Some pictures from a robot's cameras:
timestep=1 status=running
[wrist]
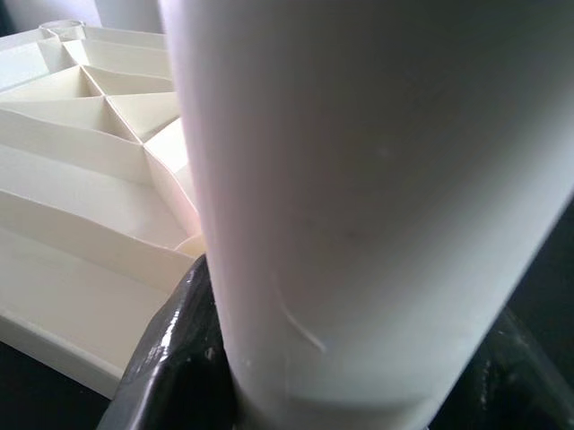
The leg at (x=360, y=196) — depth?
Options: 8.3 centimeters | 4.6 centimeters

4.6 centimeters

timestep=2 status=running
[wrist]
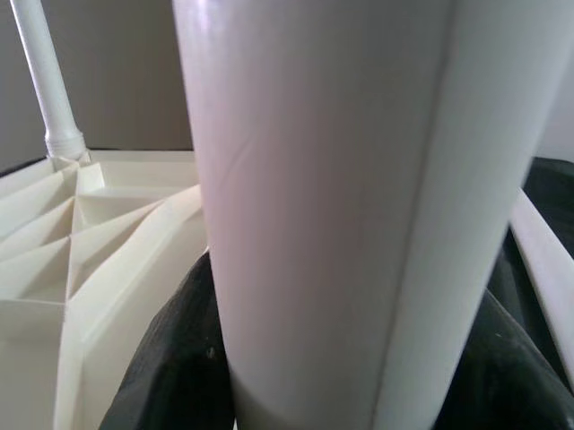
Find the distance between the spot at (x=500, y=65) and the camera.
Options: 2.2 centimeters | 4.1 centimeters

4.1 centimeters

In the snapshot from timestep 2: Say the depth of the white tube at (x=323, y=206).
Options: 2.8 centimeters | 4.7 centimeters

4.7 centimeters

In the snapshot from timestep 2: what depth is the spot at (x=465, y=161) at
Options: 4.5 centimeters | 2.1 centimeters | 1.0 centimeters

4.5 centimeters

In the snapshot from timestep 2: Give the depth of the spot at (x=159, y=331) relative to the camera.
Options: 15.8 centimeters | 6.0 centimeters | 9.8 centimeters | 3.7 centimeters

6.0 centimeters

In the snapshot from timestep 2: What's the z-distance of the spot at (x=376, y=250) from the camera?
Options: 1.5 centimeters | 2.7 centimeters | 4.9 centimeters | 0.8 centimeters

4.9 centimeters

